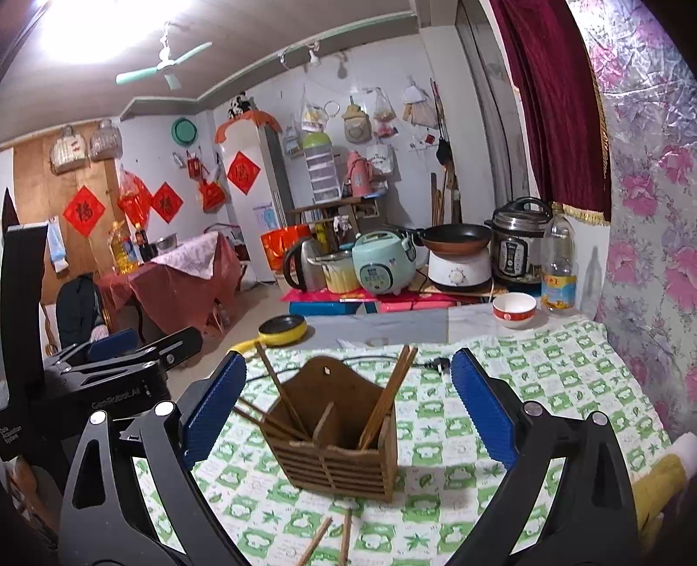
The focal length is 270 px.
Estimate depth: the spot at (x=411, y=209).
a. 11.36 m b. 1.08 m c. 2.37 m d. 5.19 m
c

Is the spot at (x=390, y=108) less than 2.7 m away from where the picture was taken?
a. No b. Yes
b

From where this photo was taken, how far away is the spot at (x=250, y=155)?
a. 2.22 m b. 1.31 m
a

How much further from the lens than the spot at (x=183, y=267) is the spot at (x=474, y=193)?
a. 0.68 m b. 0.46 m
b

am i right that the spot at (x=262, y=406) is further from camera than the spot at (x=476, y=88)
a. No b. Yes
a

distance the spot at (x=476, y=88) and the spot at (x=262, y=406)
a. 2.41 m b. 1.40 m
a

